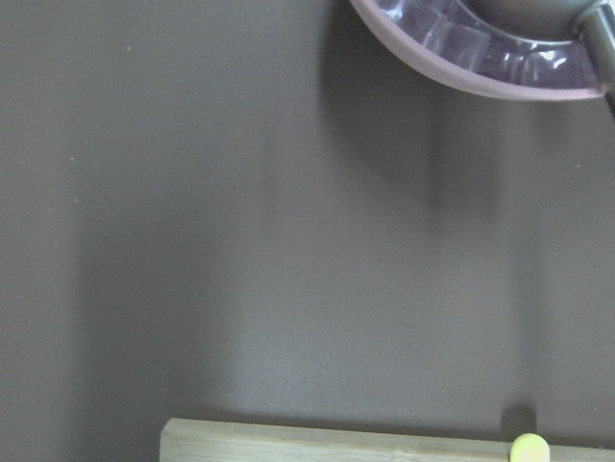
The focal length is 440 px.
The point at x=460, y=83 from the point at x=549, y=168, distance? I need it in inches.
About 4.8 in apart.

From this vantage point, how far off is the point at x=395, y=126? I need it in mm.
Close to 267 mm.

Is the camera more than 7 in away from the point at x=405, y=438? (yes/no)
Yes.

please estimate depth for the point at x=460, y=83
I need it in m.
The depth is 0.181 m.

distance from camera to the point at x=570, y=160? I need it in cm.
26.6 cm, roughly.

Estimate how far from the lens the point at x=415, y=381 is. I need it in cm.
Its depth is about 27.7 cm.

